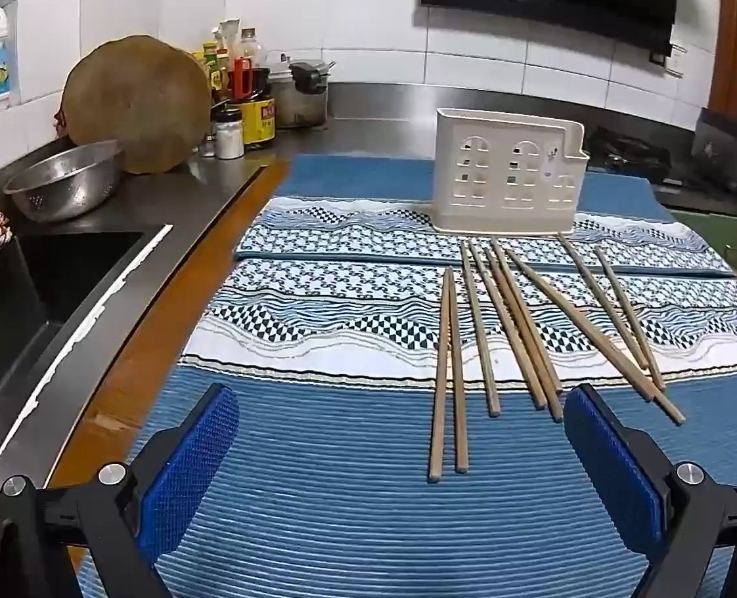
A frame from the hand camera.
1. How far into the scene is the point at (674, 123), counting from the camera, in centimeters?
112.5 cm, roughly.
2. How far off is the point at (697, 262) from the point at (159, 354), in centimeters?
Roughly 65.3 cm.
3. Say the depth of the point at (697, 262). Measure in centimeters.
Roughly 42.7 cm from the viewpoint.
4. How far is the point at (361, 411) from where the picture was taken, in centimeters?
Roughly 27.1 cm from the viewpoint.
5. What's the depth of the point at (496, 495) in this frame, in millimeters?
Looks like 215 mm.
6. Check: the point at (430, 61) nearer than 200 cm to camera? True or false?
true
